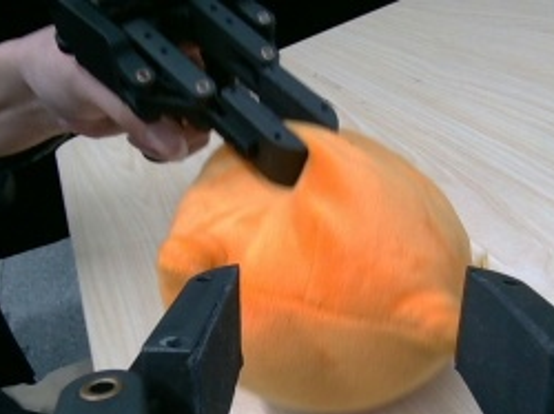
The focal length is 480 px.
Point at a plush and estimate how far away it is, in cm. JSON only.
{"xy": [346, 242], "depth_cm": 16.0}
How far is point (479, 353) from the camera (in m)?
0.093
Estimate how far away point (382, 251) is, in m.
0.159
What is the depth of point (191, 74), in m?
0.199
